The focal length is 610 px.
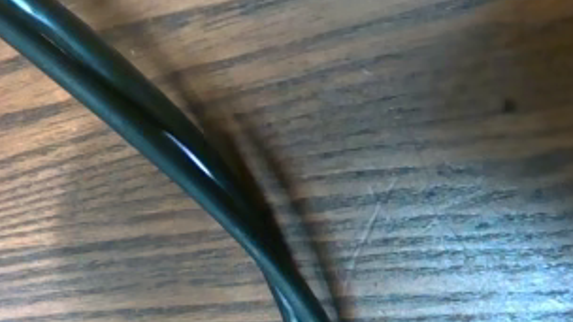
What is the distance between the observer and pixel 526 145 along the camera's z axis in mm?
83

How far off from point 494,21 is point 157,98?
48 millimetres

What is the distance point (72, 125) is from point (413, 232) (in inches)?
2.40

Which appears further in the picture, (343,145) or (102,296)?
(102,296)

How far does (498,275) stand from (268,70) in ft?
0.152

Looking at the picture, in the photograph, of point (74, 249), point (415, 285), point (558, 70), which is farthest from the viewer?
point (74, 249)

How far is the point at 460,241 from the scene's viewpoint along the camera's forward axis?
9.3 cm

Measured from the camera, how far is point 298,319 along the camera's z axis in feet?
0.343

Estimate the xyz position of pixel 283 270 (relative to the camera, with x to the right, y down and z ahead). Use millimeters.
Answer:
(-1, 18, 100)

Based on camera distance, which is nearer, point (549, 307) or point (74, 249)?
point (549, 307)

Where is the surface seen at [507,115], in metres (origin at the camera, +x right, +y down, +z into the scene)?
(0.029, -0.006, 0.082)

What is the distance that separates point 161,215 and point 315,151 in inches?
1.32

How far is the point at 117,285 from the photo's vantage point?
0.401 feet

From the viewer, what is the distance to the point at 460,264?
95 millimetres

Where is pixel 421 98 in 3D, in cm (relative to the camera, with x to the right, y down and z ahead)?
(1.8, -0.9, 8.5)

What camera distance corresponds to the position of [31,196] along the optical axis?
0.118m

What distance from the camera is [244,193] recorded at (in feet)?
0.322

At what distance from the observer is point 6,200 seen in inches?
4.77

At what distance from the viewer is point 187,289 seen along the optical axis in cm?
11.6

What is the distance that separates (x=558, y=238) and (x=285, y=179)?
41 mm

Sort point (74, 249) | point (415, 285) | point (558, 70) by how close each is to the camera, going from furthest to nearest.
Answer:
1. point (74, 249)
2. point (415, 285)
3. point (558, 70)

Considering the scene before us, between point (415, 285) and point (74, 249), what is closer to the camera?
point (415, 285)

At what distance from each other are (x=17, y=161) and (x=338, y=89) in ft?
0.216
